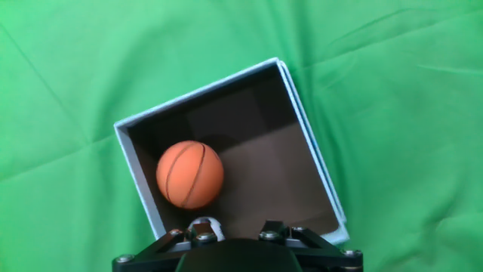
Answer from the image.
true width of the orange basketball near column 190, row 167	2.3in
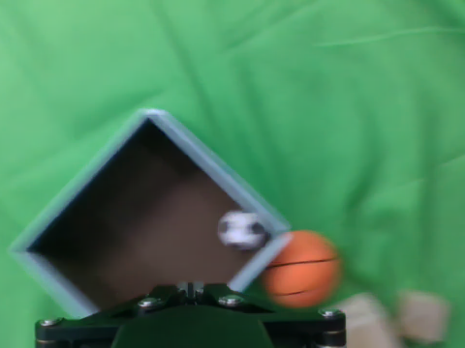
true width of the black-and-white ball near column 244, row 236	1.2in
